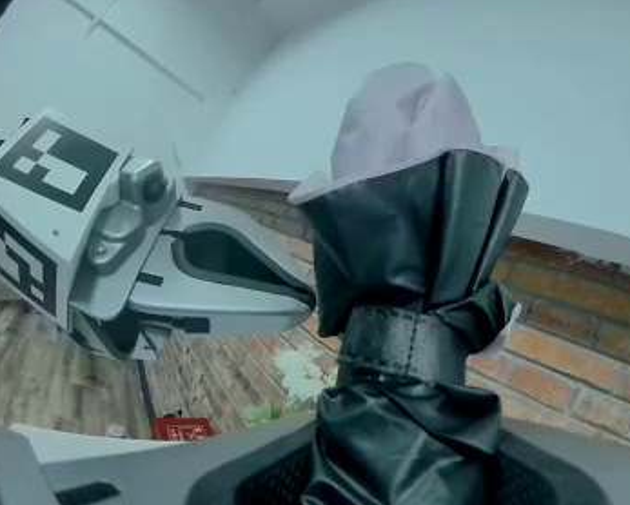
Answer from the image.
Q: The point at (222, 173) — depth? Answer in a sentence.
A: In camera coordinates, the point at (222, 173) has a depth of 137 cm.
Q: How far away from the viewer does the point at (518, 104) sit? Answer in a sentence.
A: The estimated depth of the point at (518, 104) from the camera is 37 cm.
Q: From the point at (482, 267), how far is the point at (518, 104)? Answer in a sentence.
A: Measured point to point, the point at (482, 267) and the point at (518, 104) are 49 cm apart.
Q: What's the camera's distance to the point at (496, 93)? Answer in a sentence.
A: The camera sees the point at (496, 93) at a depth of 41 cm.
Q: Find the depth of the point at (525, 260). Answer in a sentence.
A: The point at (525, 260) has a depth from the camera of 40 cm.
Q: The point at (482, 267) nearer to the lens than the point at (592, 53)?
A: Yes
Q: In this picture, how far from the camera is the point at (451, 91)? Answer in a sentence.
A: The point at (451, 91) appears at a camera distance of 10 cm.
